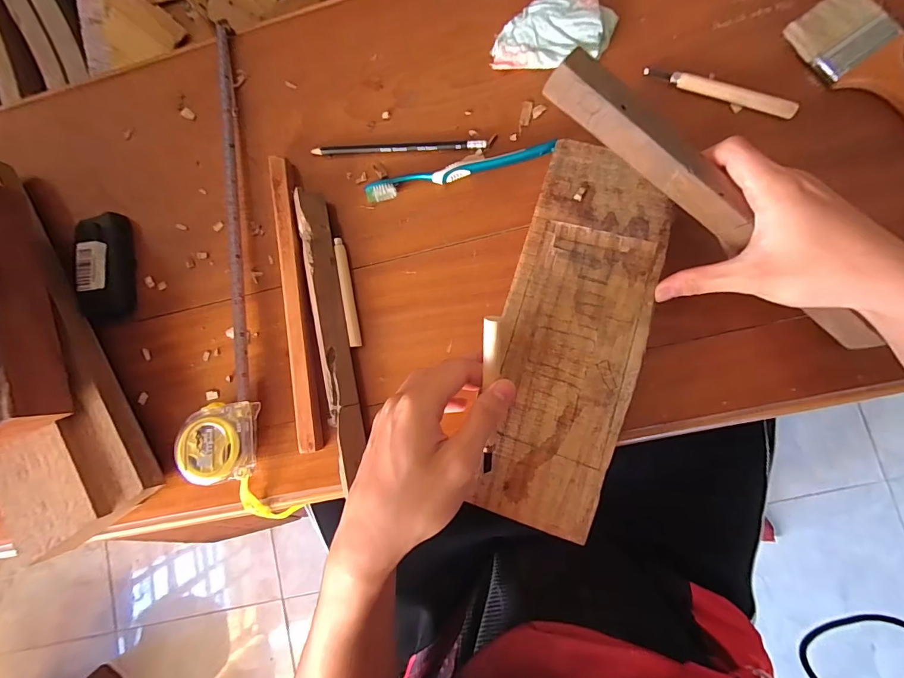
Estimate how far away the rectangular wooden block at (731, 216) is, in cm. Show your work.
Edges: (557, 68), (883, 342)
Actual size across the view ≈ 30.5 cm
Size in the image = √((883 - 557)² + (342 - 68)²) = 426 px
Focal length ≈ 400 px
Distance from the camera = focal length × actual size / size in the image = 400 × 30.5 / 426 = 28.6 cm
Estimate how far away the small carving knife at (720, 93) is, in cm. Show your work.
Edges: (642, 70), (796, 113)
Actual size across the view ≈ 14.2 cm
Size in the image = √((796 - 642)² + (113 - 70)²) = 160 px
Distance from the camera = focal length × actual size / size in the image = 400 × 14.2 / 160 = 35.5 cm
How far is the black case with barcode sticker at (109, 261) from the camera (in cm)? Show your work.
Edges: (104, 213), (106, 323)
Actual size across the view ≈ 11.2 cm
Size in the image = √((106 - 104)² + (323 - 213)²) = 110 px
Distance from the camera = focal length × actual size / size in the image = 400 × 11.2 / 110 = 40.7 cm
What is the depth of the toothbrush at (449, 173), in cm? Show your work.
Edges: (365, 194), (555, 143)
Actual size across the view ≈ 18.5 cm
Size in the image = √((555 - 365)² + (194 - 143)²) = 197 px
Distance from the camera = focal length × actual size / size in the image = 400 × 18.5 / 197 = 37.6 cm
